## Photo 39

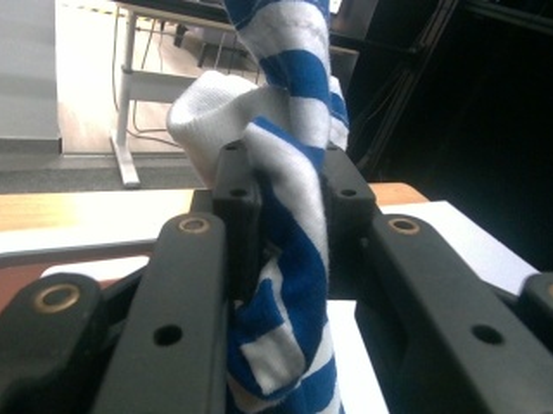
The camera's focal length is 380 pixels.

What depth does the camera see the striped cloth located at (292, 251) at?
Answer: Approximately 3.4 inches.
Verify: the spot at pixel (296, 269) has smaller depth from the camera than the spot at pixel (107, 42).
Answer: Yes.
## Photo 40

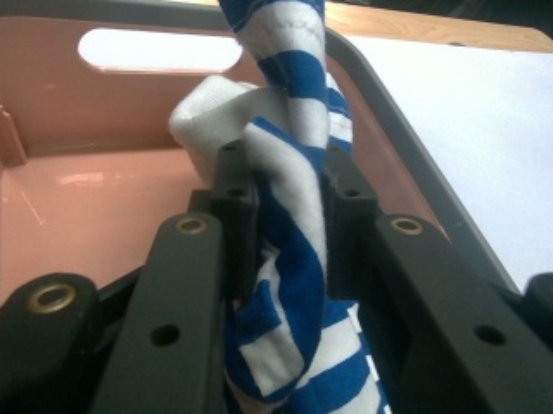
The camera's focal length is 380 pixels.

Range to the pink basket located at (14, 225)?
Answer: Approximately 7.0 inches.
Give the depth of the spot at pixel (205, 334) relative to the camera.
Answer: Approximately 2.1 inches.
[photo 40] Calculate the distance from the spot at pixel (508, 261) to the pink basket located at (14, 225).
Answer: Approximately 12.6 inches.
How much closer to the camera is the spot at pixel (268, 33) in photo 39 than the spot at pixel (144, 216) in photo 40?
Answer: 4.3 inches.
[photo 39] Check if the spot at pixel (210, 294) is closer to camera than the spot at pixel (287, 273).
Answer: Yes.
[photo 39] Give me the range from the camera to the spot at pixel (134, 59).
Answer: Approximately 66.7 inches.
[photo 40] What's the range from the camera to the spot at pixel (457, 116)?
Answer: Approximately 14.8 inches.
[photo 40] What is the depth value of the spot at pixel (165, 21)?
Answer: Approximately 6.9 inches.
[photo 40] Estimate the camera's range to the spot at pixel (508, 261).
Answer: Approximately 11.2 inches.
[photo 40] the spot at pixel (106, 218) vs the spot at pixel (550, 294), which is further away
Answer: The spot at pixel (106, 218).
